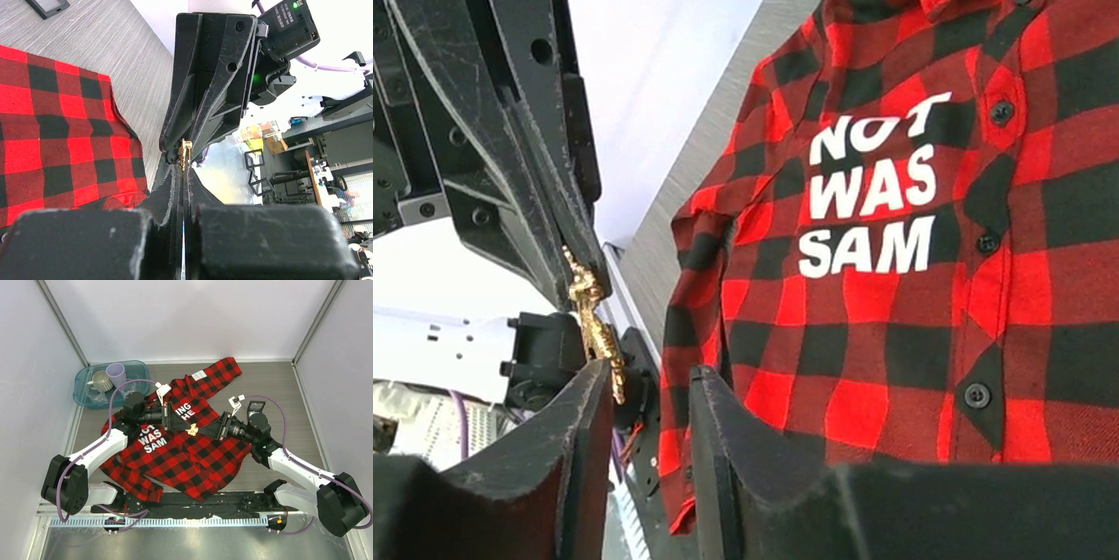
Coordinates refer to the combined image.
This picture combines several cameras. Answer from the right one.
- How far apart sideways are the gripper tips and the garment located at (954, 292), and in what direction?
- 165 millimetres right
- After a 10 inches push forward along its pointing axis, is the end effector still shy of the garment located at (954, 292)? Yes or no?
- No
